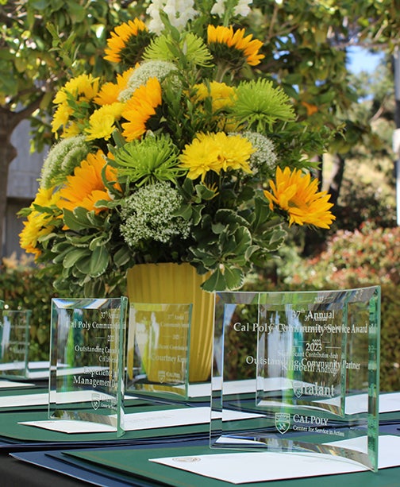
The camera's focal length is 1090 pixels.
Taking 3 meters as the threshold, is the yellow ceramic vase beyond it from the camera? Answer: no
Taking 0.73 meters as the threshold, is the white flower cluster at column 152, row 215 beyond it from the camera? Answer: yes
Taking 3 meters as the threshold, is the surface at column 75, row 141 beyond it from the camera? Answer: no
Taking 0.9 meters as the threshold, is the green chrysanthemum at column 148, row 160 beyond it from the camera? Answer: yes
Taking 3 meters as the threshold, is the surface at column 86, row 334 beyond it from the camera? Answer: no
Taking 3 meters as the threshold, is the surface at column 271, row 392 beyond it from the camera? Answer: no
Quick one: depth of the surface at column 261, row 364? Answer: 1.34 meters
